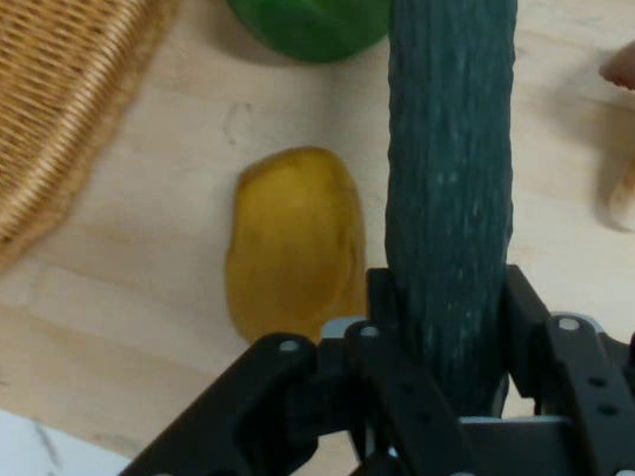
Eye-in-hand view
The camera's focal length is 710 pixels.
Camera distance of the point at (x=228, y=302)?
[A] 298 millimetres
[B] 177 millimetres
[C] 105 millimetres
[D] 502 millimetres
A
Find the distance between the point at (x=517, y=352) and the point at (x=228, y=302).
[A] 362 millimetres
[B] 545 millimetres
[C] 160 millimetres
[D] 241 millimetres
C
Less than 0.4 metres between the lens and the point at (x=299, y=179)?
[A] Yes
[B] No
A
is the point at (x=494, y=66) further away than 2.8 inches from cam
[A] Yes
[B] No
A
